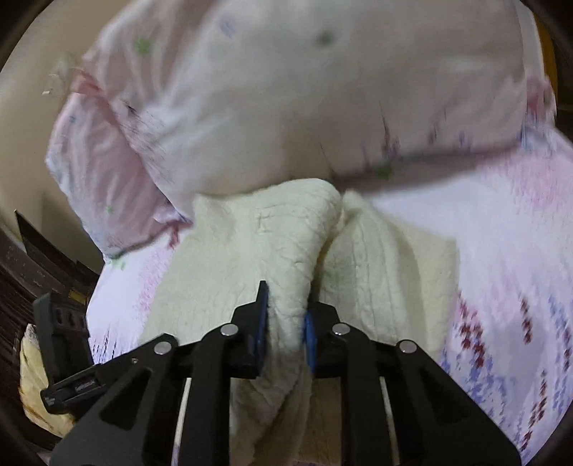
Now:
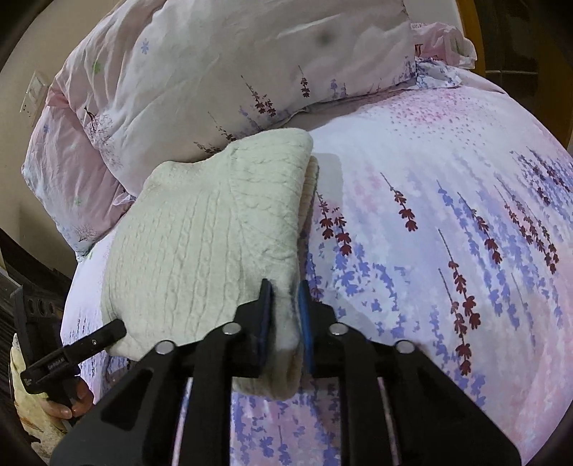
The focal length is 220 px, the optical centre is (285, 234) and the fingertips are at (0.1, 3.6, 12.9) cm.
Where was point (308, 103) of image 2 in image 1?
[428, 150]
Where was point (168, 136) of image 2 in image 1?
[252, 160]
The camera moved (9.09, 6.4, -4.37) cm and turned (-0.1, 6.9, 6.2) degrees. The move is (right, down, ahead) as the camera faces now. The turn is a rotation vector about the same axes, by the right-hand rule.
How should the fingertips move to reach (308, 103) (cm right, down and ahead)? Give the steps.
Same point in image 1: (428, 150)
Lens distortion: too large to triangulate
Estimated depth: about 24.5 cm
Right of the camera: about 2.9 cm
Down from the camera: about -16.9 cm
Offset = (right, down, depth) - fingertips = (2.9, -16.9, 24.5) - (0.1, 3.6, 12.9) = (2.8, -20.5, 11.6) cm
Is that point where the fingertips would close? no
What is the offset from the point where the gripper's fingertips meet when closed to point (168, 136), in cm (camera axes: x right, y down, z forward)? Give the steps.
Same point in image 1: (252, 160)
Lens distortion: too large to triangulate
Estimated depth: about 23.8 cm
Right of the camera: about -15.5 cm
Down from the camera: about -13.0 cm
Offset = (right, down, depth) - fingertips = (-15.5, -13.0, 23.8) - (0.1, 3.6, 12.9) = (-15.6, -16.6, 10.9) cm
Is that point where the fingertips would close? no
